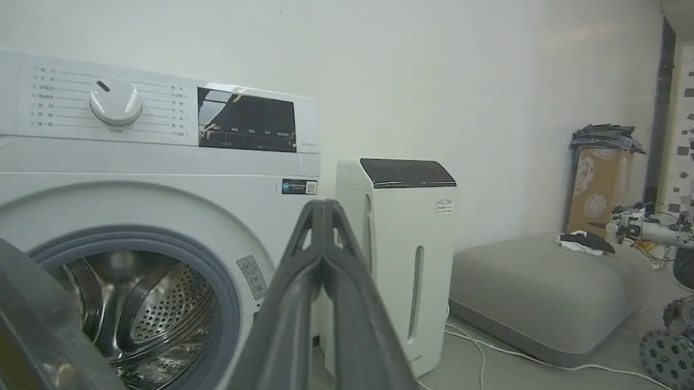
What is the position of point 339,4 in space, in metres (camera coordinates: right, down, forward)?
(-0.029, -0.681, 1.073)

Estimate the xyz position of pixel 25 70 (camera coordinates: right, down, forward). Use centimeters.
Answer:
(-34.2, -13.3, 28.7)

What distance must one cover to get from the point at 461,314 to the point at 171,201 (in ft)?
4.52

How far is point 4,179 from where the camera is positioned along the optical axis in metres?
0.29

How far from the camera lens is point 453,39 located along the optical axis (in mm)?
1375

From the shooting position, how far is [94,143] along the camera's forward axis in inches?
13.50

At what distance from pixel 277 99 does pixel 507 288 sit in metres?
1.18

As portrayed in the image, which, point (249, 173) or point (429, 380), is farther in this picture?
point (429, 380)

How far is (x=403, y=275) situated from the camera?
2.973 feet

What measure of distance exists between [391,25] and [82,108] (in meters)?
1.15

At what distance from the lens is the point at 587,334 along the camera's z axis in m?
1.06

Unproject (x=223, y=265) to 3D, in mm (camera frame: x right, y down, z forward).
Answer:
(-190, 110, 463)

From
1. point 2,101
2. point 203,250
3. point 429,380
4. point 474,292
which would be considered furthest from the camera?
point 474,292

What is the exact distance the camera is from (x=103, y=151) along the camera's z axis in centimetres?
34.5

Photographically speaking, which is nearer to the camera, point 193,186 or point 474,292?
point 193,186

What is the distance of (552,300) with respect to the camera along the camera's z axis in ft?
3.61

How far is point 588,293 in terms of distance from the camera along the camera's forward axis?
107.3 cm

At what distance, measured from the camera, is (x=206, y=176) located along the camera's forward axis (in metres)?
0.42

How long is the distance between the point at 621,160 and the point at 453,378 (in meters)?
1.64

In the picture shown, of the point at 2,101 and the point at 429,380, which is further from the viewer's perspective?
the point at 429,380

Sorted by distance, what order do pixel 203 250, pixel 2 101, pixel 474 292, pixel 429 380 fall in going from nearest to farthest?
pixel 2 101, pixel 203 250, pixel 429 380, pixel 474 292

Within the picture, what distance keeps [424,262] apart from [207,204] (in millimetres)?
698

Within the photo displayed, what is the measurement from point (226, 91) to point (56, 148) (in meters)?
0.21
